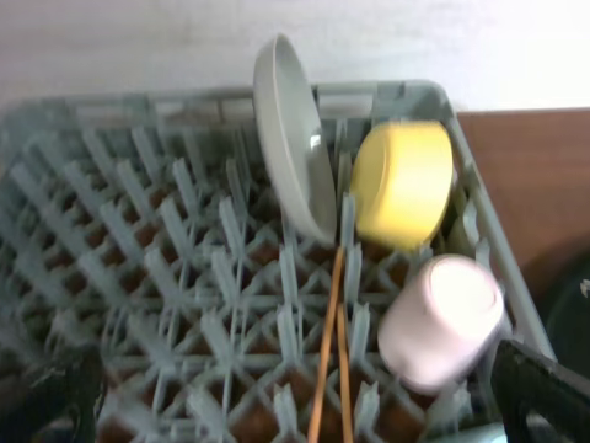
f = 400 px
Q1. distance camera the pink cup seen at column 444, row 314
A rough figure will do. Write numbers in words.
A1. Two hundred fifty-four millimetres.

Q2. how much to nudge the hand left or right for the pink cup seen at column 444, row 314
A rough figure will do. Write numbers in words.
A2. Ninety-one millimetres to the right.

